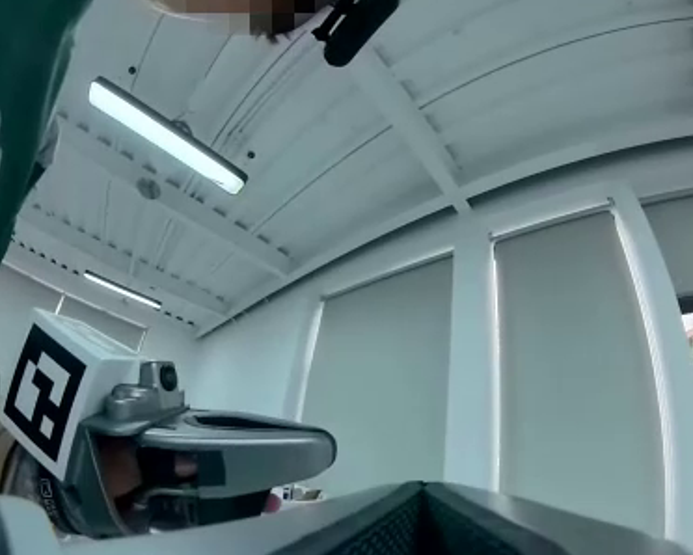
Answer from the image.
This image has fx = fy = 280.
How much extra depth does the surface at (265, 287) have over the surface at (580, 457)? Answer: Roughly 2.48m farther from the camera.
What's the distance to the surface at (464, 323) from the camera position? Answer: The depth is 1.36m.
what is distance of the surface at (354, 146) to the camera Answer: 1.80m.
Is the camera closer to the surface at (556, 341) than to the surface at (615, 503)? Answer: No
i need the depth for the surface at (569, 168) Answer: The camera is 1.33m from the surface at (569, 168).
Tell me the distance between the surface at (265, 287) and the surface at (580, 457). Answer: I'd say 3.14m.
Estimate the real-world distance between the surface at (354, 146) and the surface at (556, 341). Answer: It's about 1.63m.
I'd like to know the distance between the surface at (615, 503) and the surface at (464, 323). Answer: About 1.10m, straight-line.
